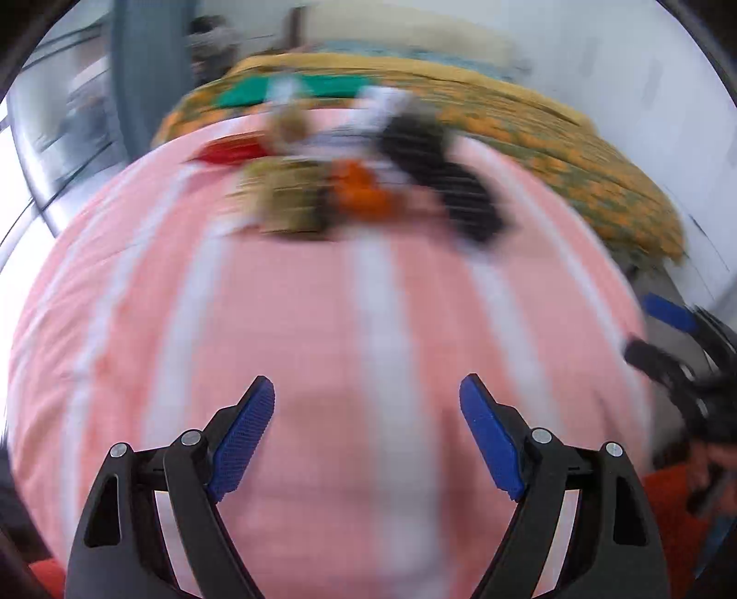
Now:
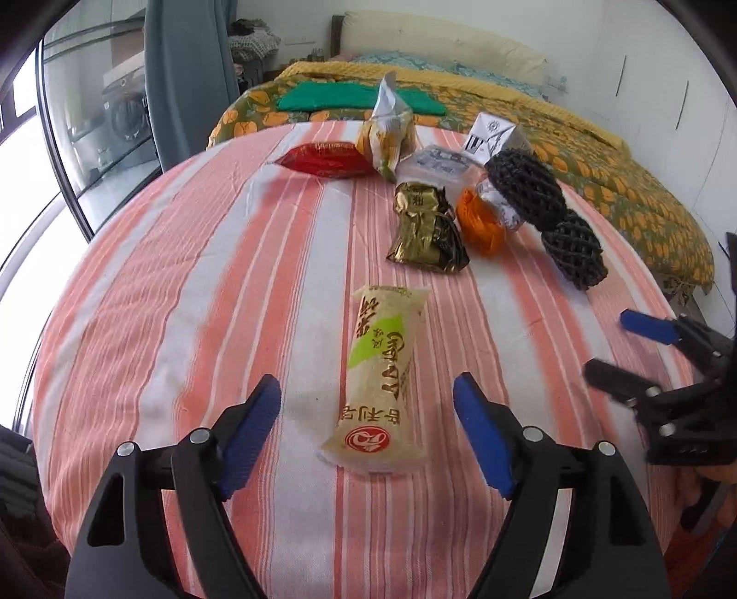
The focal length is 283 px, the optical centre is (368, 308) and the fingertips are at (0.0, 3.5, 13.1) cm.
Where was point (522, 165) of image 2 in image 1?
[394, 126]
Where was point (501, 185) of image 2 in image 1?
[384, 150]
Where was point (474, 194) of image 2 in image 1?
[357, 163]
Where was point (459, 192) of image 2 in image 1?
[346, 164]
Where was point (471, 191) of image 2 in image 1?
[354, 161]
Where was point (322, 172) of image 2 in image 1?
[231, 162]
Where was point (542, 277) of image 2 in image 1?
[439, 239]
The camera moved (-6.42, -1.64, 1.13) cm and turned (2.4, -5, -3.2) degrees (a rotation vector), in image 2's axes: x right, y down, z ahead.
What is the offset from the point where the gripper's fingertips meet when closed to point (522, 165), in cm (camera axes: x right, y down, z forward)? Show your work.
Match in image 1: (394, 126)
Lens distortion: too large to triangulate
Estimated depth ≈ 15.4 cm
Right of the camera ≈ 10.5 cm
Down from the camera ≈ -9.8 cm
From the fingertips = (right, down, depth) - fingertips = (10.5, -9.8, 15.4) - (0.0, 3.5, 13.1) = (10.5, -13.3, 2.3) cm
If I closed now, would that point be between the fingertips? no
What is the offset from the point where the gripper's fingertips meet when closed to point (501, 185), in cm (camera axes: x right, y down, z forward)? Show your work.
Match in image 1: (384, 150)
Lens distortion: too large to triangulate
Estimated depth ≈ 16.6 cm
Right of the camera ≈ 9.2 cm
Down from the camera ≈ -8.5 cm
From the fingertips = (right, down, depth) - fingertips = (9.2, -8.5, 16.6) - (0.0, 3.5, 13.1) = (9.2, -12.0, 3.5) cm
If I closed now, would that point be between the fingertips? no
